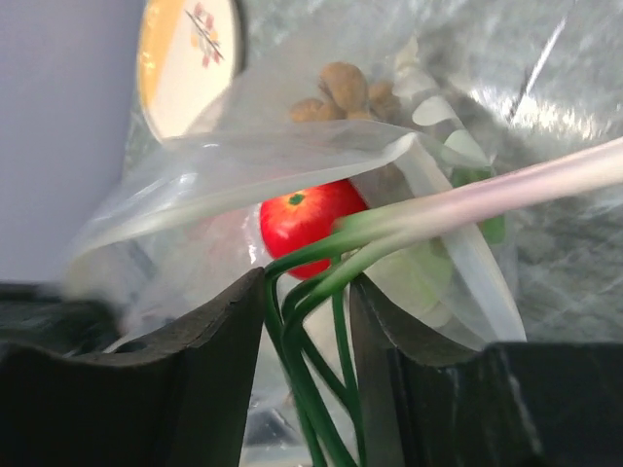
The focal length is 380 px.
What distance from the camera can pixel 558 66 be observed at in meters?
0.209

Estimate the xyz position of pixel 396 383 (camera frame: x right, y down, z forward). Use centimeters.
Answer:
(1.4, 2.7, 6.7)

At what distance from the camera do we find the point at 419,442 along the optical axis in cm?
6.2

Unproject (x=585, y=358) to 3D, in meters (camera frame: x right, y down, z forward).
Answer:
(0.024, 0.011, 0.033)

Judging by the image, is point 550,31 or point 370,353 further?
point 550,31

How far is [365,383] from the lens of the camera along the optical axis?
0.352 ft

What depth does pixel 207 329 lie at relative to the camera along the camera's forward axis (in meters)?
0.087

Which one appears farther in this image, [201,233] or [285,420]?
[201,233]

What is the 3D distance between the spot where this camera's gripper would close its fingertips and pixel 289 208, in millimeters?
100

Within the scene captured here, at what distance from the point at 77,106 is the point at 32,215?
180 mm

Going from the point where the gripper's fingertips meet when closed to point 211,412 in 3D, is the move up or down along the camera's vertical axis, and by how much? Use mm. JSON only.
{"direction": "down", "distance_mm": 21}

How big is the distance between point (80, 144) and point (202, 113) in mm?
273

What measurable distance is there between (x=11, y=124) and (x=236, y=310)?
57.3cm

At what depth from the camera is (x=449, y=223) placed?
11.9cm

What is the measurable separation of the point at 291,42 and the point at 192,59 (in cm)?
15.1

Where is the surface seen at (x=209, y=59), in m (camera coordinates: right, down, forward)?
(-0.117, -0.183, 0.406)

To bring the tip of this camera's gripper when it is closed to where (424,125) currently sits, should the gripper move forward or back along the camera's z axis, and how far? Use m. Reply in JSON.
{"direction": "forward", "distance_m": 0.108}

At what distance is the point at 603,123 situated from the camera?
0.650 feet

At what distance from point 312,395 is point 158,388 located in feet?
0.307

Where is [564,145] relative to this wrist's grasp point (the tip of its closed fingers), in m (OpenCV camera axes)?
(0.142, -0.066, 0.061)

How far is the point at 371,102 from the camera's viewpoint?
28.6cm

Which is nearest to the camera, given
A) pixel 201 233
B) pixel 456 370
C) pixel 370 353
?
pixel 456 370

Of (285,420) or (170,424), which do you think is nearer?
(170,424)

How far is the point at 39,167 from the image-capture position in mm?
545

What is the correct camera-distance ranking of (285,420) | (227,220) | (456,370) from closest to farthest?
(456,370), (285,420), (227,220)

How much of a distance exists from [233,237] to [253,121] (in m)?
0.128

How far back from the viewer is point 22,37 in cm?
46.4
